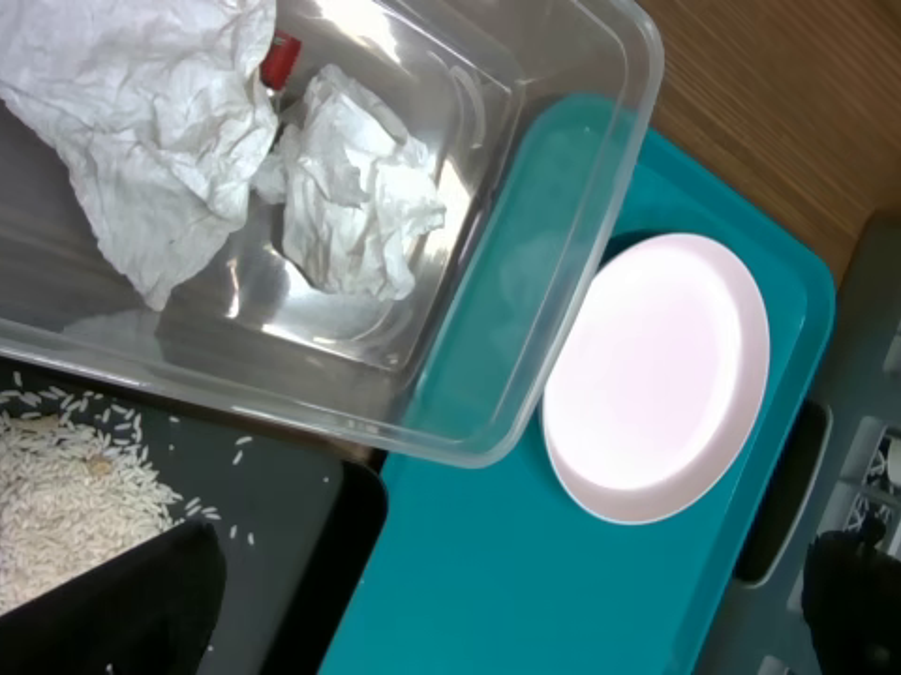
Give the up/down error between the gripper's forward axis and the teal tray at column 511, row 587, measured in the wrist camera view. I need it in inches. In the tool frame, the up-or-down offset from the tool line to the teal tray is 9.2 in down.
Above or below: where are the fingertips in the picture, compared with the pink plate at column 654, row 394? In the picture, the fingertips are below the pink plate at column 654, row 394.
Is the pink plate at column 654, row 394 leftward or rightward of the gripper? The pink plate at column 654, row 394 lies to the gripper's right.
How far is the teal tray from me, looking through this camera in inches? From the viewpoint of this photo, the teal tray is 14.9 in away.
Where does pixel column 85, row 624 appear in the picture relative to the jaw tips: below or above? In the picture, pixel column 85, row 624 is below the jaw tips.
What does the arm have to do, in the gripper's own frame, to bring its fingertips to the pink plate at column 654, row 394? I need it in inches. In the end effector's own frame, reaching the pink plate at column 654, row 394 takes a move of 3.7 in right, 5.6 in down and 11.1 in forward.
